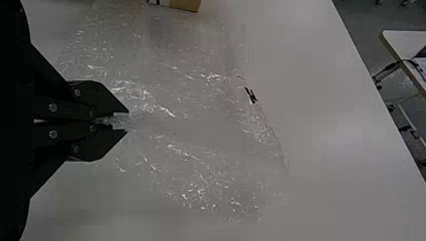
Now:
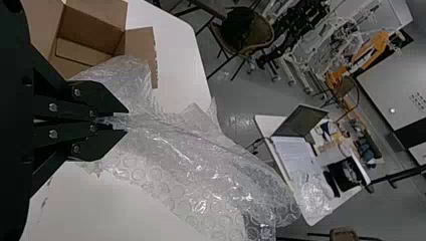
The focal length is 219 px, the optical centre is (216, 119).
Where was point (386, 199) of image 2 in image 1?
out of view
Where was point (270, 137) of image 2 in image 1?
[413, 59]
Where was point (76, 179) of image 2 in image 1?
[167, 103]
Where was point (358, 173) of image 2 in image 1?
out of view
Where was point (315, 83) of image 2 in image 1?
out of view
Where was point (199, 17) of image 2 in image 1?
out of view
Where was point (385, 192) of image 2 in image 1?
out of view
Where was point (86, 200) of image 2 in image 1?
[185, 133]
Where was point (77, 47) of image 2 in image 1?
out of view
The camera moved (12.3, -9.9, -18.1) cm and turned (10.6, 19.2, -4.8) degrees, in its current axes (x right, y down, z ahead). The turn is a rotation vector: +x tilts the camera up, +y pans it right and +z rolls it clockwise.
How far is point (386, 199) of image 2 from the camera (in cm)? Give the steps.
Same point in image 1: out of view, so can't triangulate
Depth by eye ≈ 416.3 cm
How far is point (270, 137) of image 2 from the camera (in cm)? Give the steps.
Same point in image 1: (413, 59)
Lens distortion: small
Corrected for the turn = (413, 59) rotated by (-10.6, -19.2, 4.8) degrees = (307, 119)
Shift in x = 307 - 270 = 37 px
Pixels from centre = 307 - 216 = 91 px
Depth = (focal length * move right - pixels from centre * move ahead) / shift = (219 * 12.3 - 91 * (-18.1)) / 37 = (2693.7 - (-1647.1)) / 37 = 4340.8 / 37 = 117.3 cm
